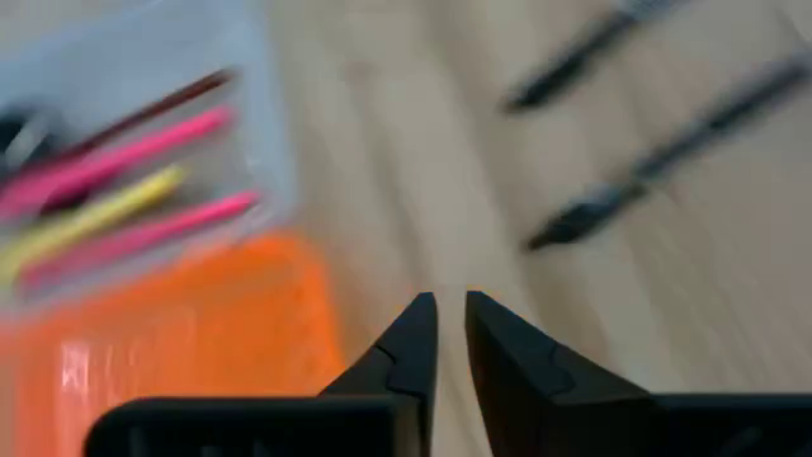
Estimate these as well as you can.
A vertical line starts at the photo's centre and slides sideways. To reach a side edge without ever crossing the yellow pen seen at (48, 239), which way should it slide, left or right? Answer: Right.
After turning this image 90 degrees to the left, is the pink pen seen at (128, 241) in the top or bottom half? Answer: Bottom.
